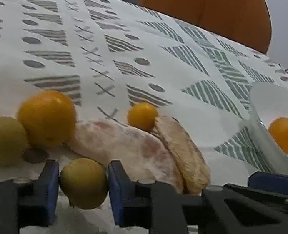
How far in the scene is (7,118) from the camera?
6.59 inches

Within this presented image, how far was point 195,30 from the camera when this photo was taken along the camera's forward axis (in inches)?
21.65

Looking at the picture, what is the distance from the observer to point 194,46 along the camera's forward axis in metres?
0.46

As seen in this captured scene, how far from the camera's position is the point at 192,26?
1.862 feet

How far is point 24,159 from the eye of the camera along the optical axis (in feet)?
0.59

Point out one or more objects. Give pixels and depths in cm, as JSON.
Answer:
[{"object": "small green-yellow fruit", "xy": [84, 183], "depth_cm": 13.2}, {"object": "small orange", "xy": [284, 135], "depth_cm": 29.8}]

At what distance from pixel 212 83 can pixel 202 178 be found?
8.07 inches

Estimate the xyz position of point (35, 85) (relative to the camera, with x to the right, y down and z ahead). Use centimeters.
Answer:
(-8.4, -2.4, 23.0)

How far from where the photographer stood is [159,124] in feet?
0.75

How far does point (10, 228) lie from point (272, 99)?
1.185 ft

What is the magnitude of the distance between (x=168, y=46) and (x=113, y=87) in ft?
0.56

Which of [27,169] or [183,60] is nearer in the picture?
[27,169]

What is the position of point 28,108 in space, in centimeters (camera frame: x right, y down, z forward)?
(-6.9, -0.5, 17.8)

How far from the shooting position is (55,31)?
316 millimetres

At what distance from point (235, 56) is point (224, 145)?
0.907 feet

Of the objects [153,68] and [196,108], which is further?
[153,68]

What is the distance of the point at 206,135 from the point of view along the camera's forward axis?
29.0 cm

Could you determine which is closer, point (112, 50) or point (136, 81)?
point (136, 81)
